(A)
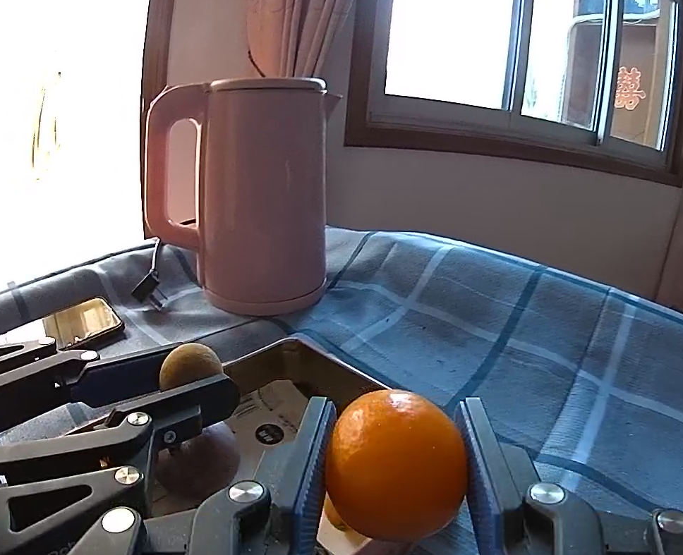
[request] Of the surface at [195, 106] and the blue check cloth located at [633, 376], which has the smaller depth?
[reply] the blue check cloth located at [633, 376]
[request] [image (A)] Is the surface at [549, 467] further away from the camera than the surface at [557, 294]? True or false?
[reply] false
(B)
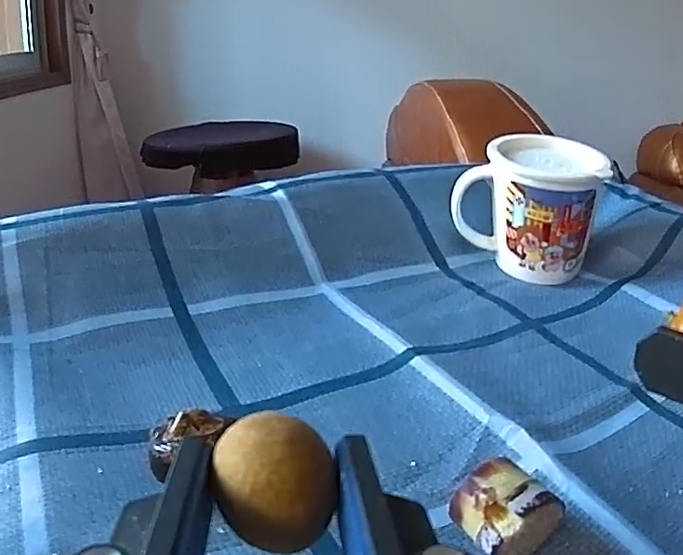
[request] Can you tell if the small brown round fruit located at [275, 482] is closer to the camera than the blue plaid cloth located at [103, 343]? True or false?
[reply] true
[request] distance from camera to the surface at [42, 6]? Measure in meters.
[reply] approximately 1.850 m
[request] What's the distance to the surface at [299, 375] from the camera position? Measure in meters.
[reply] approximately 0.305 m
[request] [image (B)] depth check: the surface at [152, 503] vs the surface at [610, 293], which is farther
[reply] the surface at [610, 293]
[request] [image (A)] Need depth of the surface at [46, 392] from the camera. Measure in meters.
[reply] approximately 0.137 m
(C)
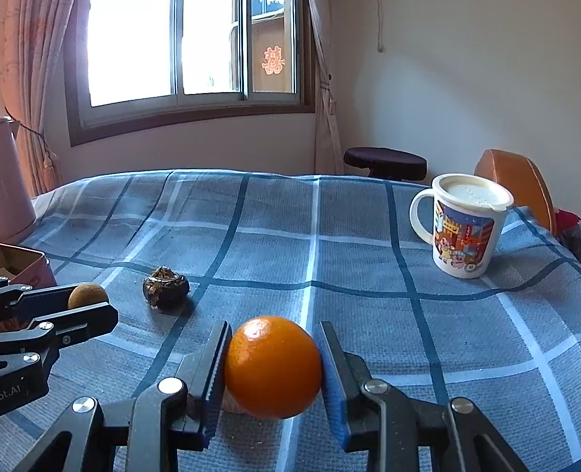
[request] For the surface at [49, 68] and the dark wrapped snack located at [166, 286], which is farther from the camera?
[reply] the surface at [49, 68]
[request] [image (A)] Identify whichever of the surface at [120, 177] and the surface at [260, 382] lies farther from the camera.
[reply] the surface at [120, 177]
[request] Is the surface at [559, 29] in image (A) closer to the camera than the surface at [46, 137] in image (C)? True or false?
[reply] false
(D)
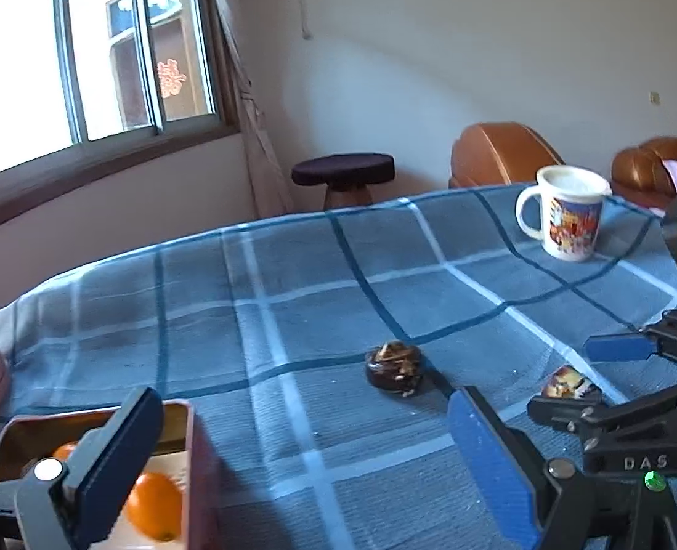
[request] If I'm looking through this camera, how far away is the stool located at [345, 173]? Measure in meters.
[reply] approximately 2.010 m
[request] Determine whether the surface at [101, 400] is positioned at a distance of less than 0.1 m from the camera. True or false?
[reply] false
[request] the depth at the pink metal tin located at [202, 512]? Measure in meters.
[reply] approximately 0.143 m
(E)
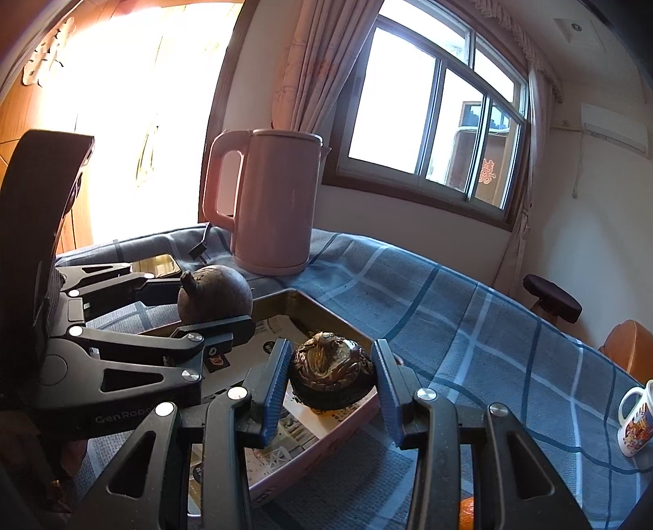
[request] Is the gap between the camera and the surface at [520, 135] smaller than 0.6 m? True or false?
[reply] false
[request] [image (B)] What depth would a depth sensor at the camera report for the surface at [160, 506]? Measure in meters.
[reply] approximately 0.089 m
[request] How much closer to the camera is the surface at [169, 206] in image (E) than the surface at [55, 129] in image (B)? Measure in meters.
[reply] 1.038 m
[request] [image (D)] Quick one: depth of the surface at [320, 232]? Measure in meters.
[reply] approximately 0.427 m
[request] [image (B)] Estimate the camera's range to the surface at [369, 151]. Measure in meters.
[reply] approximately 2.502 m
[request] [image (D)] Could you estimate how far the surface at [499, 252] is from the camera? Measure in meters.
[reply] approximately 0.439 m
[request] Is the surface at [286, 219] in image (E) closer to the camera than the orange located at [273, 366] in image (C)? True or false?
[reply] false
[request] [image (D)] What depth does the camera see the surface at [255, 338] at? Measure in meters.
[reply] approximately 0.319 m
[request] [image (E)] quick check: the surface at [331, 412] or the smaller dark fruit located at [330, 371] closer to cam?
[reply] the smaller dark fruit located at [330, 371]
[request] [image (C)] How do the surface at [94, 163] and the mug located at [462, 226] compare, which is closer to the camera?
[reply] the mug located at [462, 226]
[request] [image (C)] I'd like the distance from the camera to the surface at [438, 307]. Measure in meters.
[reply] approximately 0.253 m
